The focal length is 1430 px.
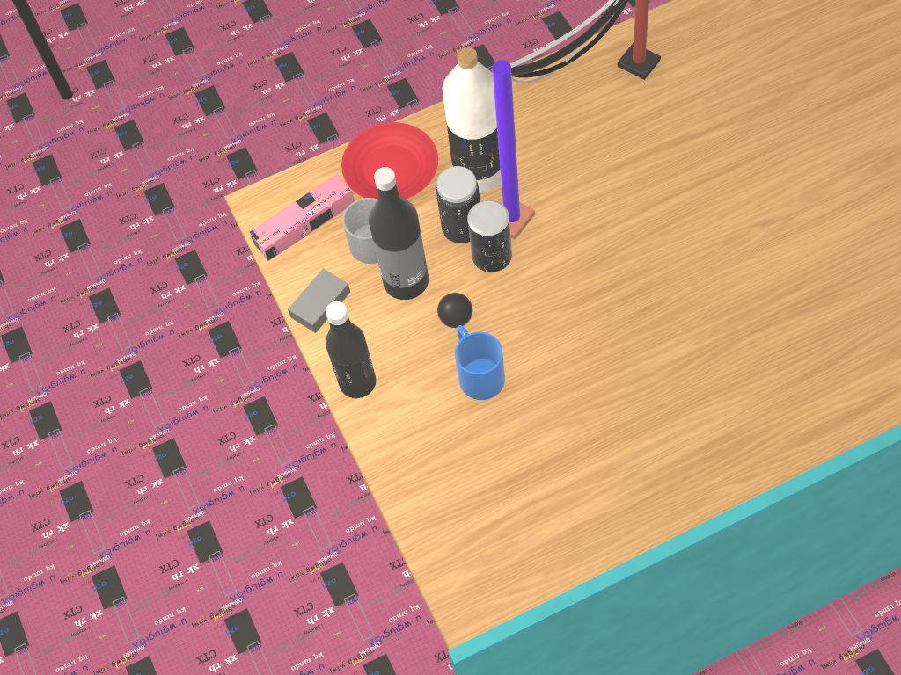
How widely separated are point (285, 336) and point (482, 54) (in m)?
0.854

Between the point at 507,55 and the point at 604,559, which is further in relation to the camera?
the point at 507,55

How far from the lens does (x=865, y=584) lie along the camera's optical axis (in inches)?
106.57

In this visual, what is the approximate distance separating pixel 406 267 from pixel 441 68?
1239mm

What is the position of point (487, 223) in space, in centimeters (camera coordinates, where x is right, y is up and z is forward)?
(5.9, 17.9, 224.4)

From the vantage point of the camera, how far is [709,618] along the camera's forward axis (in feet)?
7.714

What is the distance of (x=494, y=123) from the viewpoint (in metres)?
2.271

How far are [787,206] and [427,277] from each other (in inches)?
23.91

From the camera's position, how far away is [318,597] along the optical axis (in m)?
2.778

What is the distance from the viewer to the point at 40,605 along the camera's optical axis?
2815 millimetres

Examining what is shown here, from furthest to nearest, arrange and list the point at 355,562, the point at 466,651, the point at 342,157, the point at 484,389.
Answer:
the point at 355,562 → the point at 342,157 → the point at 484,389 → the point at 466,651

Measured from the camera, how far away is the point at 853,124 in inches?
95.53

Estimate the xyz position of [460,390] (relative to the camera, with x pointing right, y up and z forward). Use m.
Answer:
(0.016, -0.084, 2.246)

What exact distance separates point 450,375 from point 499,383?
89 millimetres

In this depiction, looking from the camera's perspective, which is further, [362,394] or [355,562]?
[355,562]

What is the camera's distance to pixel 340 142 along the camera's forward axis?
328.8cm

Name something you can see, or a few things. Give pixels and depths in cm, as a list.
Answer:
- plate (393, 153): 246.6 cm
- jar (457, 201): 226.3 cm

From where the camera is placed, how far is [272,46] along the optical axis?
11.283ft
